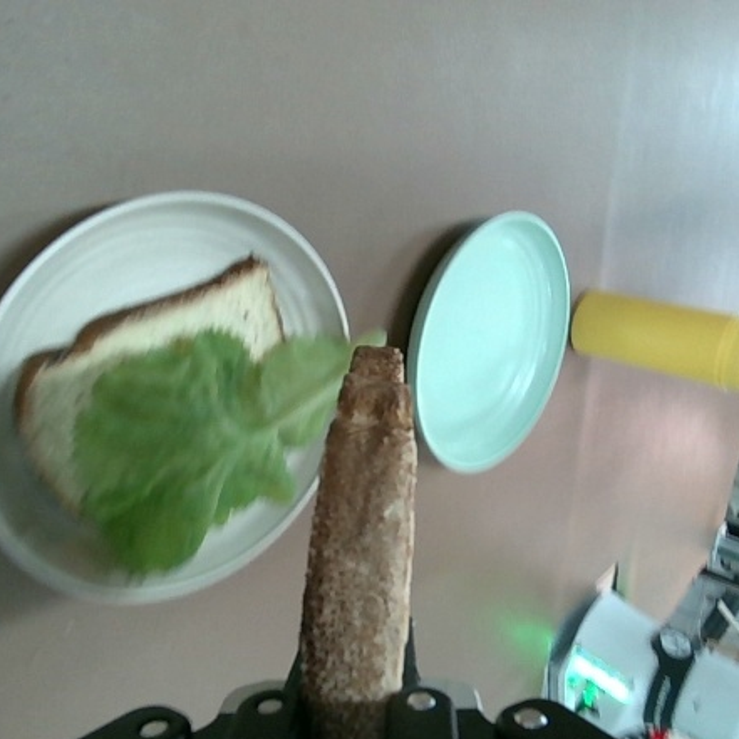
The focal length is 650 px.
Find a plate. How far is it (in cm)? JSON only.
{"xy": [491, 314], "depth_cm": 51.8}
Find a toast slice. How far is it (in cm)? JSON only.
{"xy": [235, 302], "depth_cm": 32.6}
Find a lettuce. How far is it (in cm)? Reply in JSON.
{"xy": [186, 428], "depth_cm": 30.7}
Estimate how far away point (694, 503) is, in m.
1.201
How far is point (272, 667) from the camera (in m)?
0.447
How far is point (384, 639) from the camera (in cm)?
12.0
